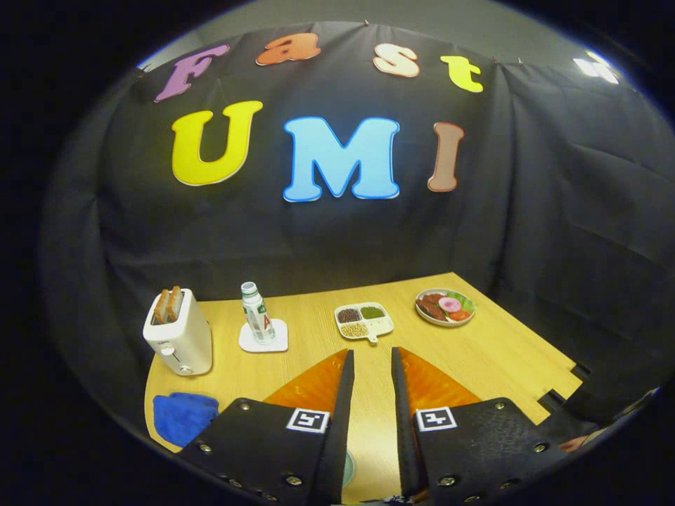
Between the surface at (421, 163) and the upright plastic bottle near (256, 313), the one more in the foreground is the upright plastic bottle near (256, 313).
Between the surface at (385, 233) and the wooden desk near (510, 351), the one more in the foreground is the wooden desk near (510, 351).
Between the surface at (215, 167) and the surface at (371, 249), the one more in the foreground is the surface at (215, 167).
Between the surface at (236, 227) and the surface at (292, 362), the one more in the foreground is the surface at (292, 362).
